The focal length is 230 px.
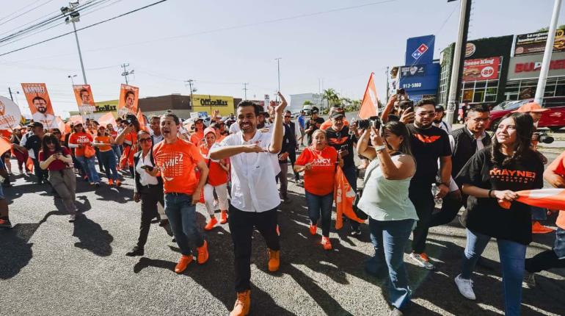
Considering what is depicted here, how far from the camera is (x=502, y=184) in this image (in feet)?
7.00

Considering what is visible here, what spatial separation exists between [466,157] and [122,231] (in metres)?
5.93

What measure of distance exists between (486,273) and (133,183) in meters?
8.79

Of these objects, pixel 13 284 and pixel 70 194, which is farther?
pixel 70 194

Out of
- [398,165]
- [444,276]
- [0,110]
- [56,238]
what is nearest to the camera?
[398,165]

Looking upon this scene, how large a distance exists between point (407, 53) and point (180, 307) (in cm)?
3258

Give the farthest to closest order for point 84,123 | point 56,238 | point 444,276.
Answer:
point 84,123 → point 56,238 → point 444,276

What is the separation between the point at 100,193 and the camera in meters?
6.82

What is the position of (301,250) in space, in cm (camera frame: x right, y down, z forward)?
(29, 143, 362)

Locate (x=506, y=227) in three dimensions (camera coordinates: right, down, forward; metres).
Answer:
(2.00, 0.62, 2.10)

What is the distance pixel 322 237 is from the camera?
3750 millimetres

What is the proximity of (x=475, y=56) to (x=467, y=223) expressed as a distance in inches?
1077

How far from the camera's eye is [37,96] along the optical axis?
9305 millimetres

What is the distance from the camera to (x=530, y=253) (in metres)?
3.28

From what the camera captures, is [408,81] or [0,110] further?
[408,81]

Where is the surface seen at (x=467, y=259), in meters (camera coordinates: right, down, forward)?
(2.00, 1.09, 2.54)

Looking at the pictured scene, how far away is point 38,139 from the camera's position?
23.3 ft

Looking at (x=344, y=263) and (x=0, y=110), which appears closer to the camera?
(x=344, y=263)

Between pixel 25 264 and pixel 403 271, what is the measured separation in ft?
17.3

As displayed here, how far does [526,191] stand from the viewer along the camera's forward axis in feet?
6.53

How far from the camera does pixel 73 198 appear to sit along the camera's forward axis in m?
5.15

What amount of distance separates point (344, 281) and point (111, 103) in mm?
60076

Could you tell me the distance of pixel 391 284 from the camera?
2418mm
